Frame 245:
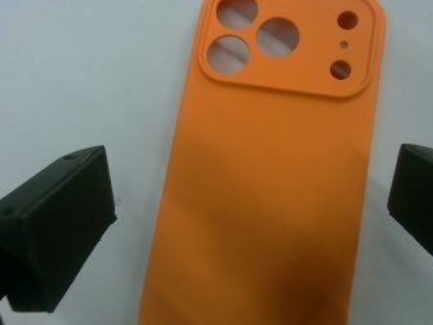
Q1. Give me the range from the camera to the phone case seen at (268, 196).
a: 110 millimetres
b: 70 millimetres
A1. a: 110 millimetres

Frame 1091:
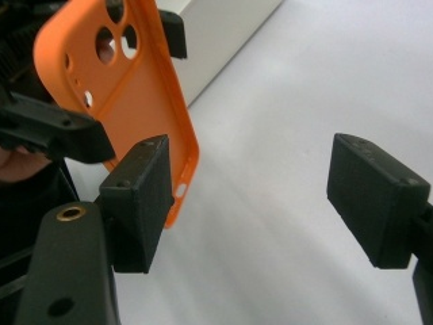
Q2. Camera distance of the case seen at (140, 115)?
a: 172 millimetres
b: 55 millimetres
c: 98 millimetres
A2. a: 172 millimetres

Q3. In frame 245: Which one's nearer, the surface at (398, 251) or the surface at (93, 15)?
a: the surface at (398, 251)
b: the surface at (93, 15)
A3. a: the surface at (398, 251)

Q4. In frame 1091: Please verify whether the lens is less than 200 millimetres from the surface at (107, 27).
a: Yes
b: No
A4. a: Yes

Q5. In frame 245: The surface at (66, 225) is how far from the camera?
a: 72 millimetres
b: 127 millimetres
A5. a: 72 millimetres

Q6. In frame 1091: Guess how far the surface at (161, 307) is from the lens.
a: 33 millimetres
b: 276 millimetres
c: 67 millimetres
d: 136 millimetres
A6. b: 276 millimetres

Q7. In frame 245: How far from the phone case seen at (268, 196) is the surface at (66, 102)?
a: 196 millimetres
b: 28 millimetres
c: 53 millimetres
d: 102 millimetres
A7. d: 102 millimetres

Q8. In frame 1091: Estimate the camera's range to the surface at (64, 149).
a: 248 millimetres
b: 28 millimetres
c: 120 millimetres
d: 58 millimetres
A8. c: 120 millimetres

